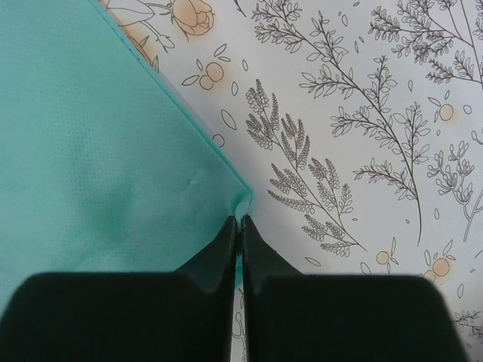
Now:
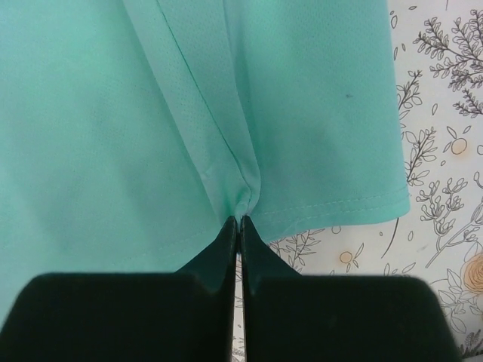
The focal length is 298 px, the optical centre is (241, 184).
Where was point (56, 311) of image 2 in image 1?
on the gripper
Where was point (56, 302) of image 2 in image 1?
on the gripper
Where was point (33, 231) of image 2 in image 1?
out of view
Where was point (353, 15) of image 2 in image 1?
out of view
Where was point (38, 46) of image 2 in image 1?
out of view
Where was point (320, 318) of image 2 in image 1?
on the gripper
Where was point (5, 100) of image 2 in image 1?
out of view
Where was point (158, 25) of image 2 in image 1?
out of view
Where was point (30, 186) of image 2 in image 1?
out of view
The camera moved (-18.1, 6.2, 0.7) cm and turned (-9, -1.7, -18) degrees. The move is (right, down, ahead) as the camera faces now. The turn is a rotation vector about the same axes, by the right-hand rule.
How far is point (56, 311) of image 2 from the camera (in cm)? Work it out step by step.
Match in image 1: it moves with the camera, so can't triangulate
Estimated depth: about 3.1 cm
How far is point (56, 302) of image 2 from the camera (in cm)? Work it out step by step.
Match in image 1: it moves with the camera, so can't triangulate
Estimated depth: about 3.2 cm
